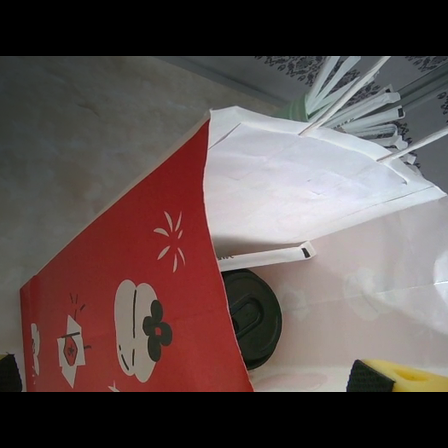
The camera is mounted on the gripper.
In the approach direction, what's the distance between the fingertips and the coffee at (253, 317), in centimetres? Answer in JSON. {"value_cm": 15.9}
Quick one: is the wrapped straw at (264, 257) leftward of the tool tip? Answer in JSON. {"value": false}
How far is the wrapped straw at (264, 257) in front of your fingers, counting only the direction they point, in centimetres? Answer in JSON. {"value_cm": 18.9}
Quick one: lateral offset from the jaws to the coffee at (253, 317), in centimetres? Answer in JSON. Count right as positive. {"right_cm": 5.8}
